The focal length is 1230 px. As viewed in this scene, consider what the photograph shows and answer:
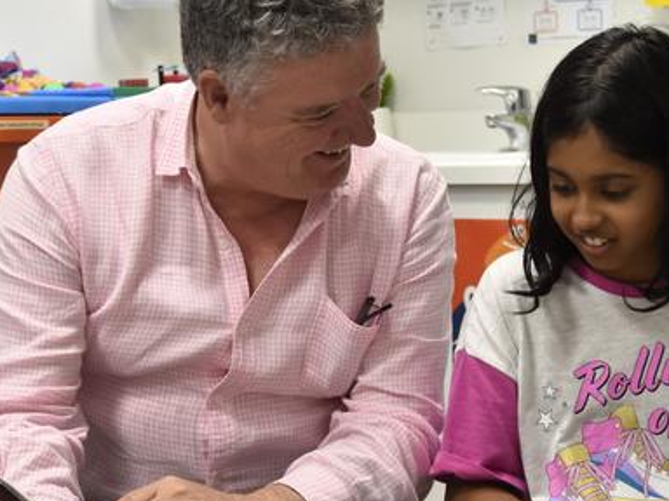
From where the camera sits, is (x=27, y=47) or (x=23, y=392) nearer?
(x=23, y=392)

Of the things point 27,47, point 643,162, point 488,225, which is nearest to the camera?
point 643,162

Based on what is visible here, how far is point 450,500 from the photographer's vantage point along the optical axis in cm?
123

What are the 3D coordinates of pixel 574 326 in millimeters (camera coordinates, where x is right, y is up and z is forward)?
(237, -75, 1203)

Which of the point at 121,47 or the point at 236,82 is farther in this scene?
the point at 121,47

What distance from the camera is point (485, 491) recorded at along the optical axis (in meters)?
1.19

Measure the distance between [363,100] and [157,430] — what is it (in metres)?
0.40

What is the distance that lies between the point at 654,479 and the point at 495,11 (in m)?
1.47

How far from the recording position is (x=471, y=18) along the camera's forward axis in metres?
2.48

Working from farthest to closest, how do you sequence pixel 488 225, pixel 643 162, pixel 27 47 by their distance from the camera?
pixel 27 47 → pixel 488 225 → pixel 643 162

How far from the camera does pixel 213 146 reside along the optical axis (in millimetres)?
1293

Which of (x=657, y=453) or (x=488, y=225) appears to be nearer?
(x=657, y=453)

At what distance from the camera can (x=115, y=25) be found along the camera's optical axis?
2.63m

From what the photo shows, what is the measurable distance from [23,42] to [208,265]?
1.32 meters

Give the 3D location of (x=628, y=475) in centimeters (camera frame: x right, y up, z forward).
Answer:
(28, -22, 115)

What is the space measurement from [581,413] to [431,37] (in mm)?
1496

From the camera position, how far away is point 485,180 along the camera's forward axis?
2.04 m

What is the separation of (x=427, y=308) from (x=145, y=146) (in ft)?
1.12

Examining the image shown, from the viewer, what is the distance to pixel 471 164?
2070 millimetres

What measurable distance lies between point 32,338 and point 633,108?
622 mm

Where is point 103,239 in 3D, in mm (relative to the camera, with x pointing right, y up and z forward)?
(-233, 11, 1262)

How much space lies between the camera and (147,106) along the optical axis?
1338 mm

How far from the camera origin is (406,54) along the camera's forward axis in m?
2.58
